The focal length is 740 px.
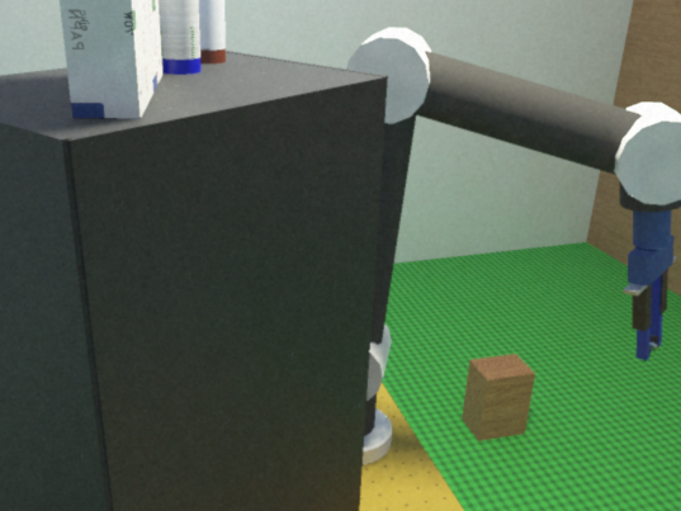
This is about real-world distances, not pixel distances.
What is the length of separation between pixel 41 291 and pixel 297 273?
0.263m

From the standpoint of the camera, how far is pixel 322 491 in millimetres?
927

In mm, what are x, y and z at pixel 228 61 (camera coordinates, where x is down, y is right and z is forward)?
(-222, -128, 855)

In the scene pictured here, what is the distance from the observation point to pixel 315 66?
847mm

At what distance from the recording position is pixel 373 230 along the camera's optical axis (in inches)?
33.92

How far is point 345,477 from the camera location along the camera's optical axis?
97.0cm

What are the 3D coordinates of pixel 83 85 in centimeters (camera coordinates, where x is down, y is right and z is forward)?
(-12.6, -19.1, 55.2)

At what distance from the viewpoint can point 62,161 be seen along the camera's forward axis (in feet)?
1.663

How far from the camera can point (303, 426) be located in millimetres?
848

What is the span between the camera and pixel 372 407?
3.908ft

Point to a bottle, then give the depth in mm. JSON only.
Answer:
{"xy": [176, 1], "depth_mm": 733}

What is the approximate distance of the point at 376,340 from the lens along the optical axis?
113.7 cm
